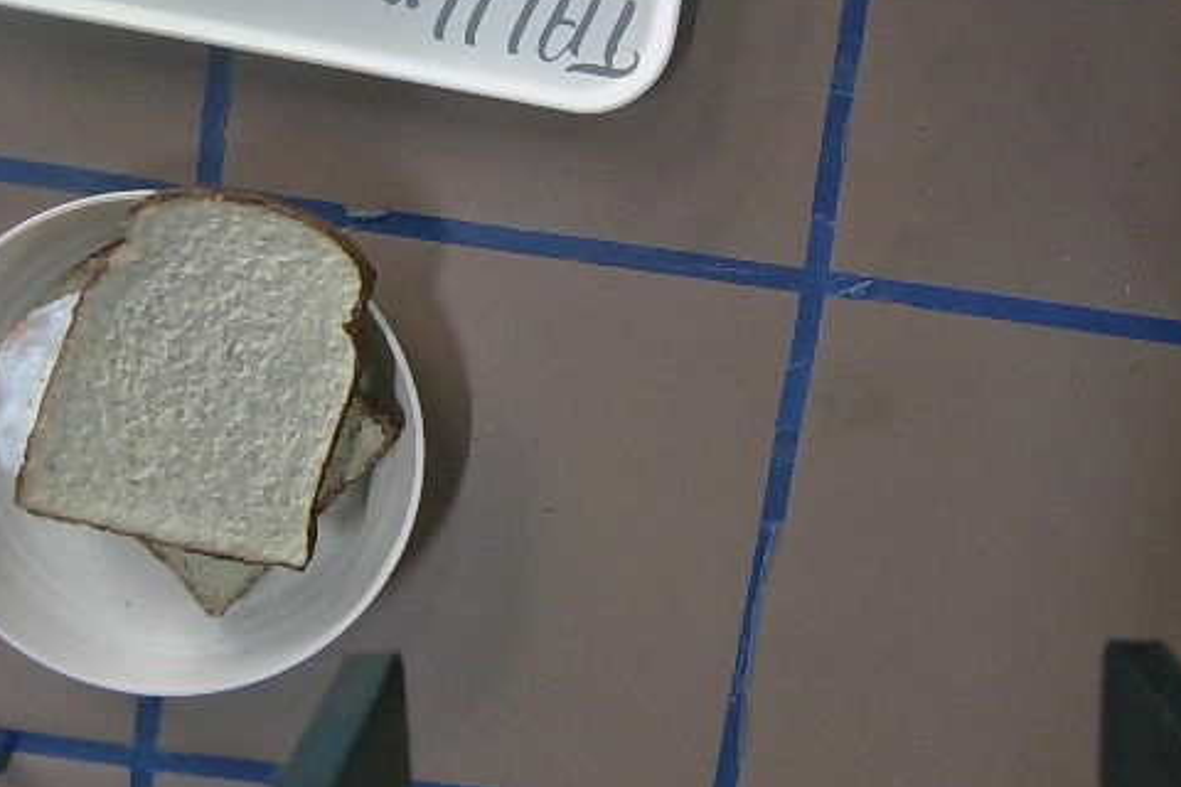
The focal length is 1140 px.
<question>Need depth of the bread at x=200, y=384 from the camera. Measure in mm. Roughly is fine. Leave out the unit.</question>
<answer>422</answer>
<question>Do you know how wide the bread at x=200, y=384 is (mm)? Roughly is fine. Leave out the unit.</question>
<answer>102</answer>
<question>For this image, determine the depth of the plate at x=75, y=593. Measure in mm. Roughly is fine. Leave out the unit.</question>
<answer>463</answer>
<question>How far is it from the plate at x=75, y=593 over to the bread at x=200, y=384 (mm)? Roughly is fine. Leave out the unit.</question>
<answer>120</answer>
